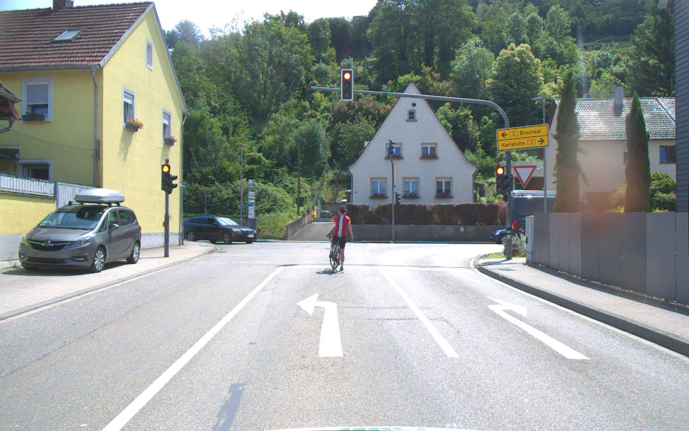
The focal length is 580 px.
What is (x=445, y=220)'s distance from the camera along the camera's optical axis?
40.4m

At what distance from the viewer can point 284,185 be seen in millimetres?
58737

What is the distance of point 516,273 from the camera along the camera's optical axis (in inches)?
549

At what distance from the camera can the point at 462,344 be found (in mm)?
6758

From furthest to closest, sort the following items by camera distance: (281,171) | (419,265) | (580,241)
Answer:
(281,171), (419,265), (580,241)

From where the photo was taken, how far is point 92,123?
1995 centimetres

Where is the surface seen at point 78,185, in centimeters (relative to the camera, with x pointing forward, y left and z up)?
(1820, 853, 78)

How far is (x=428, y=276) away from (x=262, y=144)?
5102 cm

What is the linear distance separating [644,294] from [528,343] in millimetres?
4514

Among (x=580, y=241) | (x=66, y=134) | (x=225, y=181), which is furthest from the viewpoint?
(x=225, y=181)

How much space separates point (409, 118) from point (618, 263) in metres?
35.4

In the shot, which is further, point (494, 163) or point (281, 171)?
point (494, 163)

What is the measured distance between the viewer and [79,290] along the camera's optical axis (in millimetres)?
11357

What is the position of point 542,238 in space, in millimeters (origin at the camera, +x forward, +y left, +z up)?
(16655, -5523, -731)

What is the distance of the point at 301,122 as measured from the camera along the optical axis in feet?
262

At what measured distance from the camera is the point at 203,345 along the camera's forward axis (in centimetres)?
652

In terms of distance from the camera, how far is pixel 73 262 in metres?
13.8

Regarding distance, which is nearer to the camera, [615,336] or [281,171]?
[615,336]

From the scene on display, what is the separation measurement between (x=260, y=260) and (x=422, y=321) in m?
11.3

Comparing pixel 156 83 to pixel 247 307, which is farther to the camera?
pixel 156 83

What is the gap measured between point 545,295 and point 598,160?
37.6 meters

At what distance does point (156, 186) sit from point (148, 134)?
2189 mm

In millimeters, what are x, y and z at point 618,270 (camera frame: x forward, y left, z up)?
(11488, -5328, -1100)
